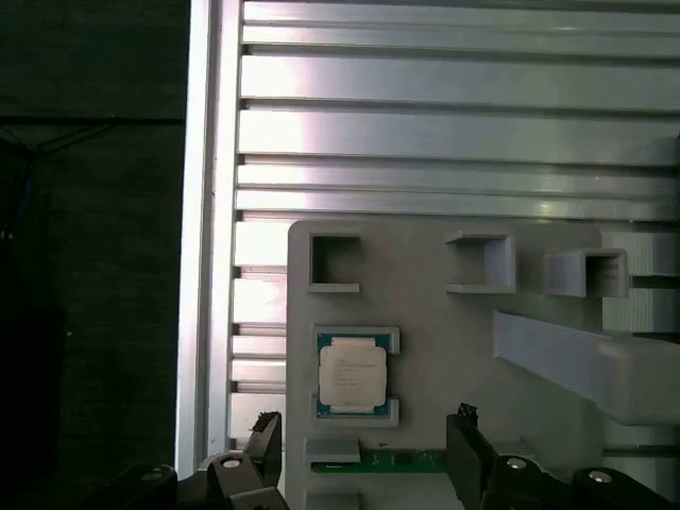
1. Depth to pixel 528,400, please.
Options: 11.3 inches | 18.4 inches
11.3 inches
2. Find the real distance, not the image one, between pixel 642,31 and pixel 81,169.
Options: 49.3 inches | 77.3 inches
49.3 inches
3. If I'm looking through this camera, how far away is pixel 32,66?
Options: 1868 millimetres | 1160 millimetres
1160 millimetres
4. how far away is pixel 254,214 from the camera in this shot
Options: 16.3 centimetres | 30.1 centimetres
30.1 centimetres
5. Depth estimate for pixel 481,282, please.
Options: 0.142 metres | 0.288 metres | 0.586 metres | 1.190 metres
0.288 metres
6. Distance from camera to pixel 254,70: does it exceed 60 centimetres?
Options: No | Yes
No
